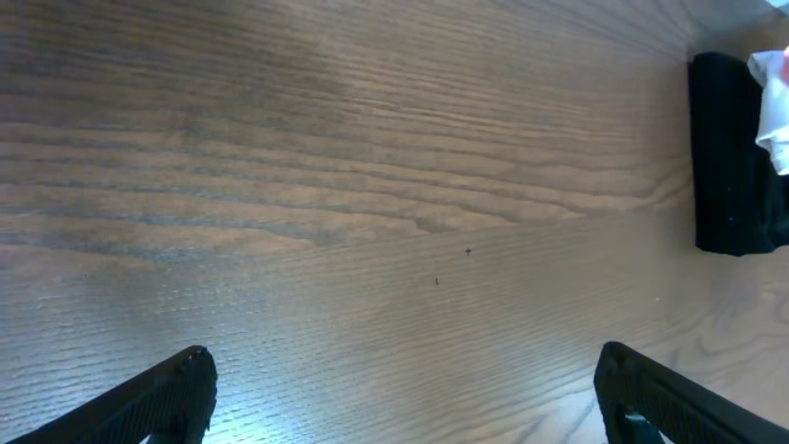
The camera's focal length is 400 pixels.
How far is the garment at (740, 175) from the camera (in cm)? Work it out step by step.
Real size ≈ 26.0 cm
Edge pixels: (734, 58), (744, 253)
Size in the image = √((744 - 734)² + (253 - 58)²) = 195 px
Depth = focal length · real size / size in the image = 400 · 26.0 / 195 = 53.3 cm
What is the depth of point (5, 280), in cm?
17.7
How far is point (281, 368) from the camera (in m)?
0.242
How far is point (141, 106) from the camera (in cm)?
20.7
